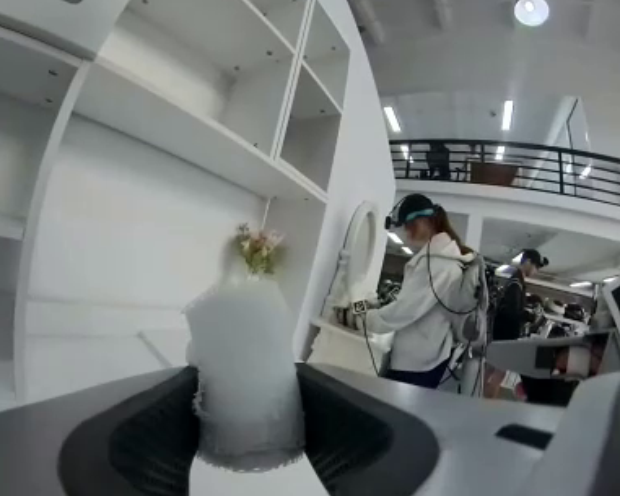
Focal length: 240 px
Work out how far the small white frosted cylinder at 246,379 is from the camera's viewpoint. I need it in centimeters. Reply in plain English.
Seen from the camera, the small white frosted cylinder at 246,379 lies at a depth of 9.3 centimeters.

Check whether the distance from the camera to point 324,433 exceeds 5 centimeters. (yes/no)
Yes.

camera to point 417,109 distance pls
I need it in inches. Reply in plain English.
In this image, the depth of point 417,109 is roughly 207.8 inches.

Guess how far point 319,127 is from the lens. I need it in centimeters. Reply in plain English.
Point 319,127 has a depth from the camera of 82.8 centimeters.

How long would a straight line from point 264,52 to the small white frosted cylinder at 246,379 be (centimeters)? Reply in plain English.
The real-world distance between point 264,52 and the small white frosted cylinder at 246,379 is approximately 73.5 centimeters.

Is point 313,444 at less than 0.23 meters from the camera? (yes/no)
Yes.

